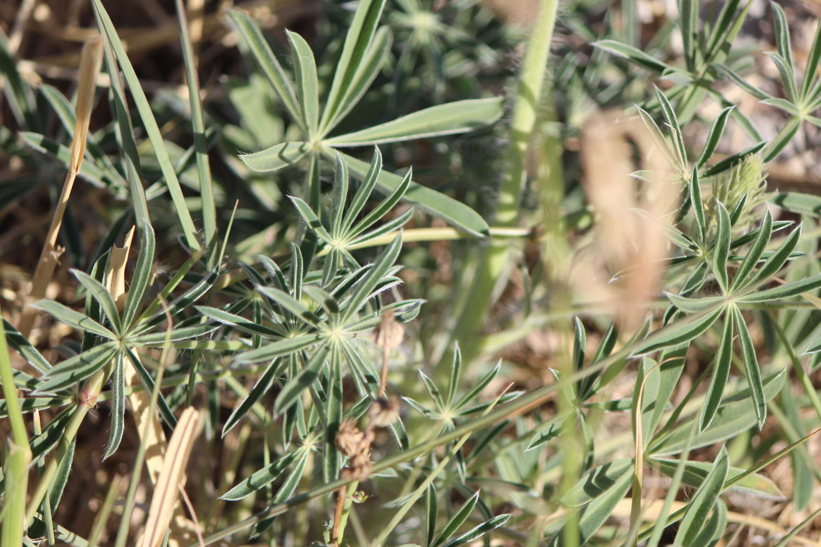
What is the longest measurement of the green leaflet at (x=427, y=123)? Report lengths in centimetres.

Roughly 4.6 cm.

Do you know how wide the green leaflet at (x=427, y=123) is? Report lengths in centimetres.

Roughly 0.7 cm.

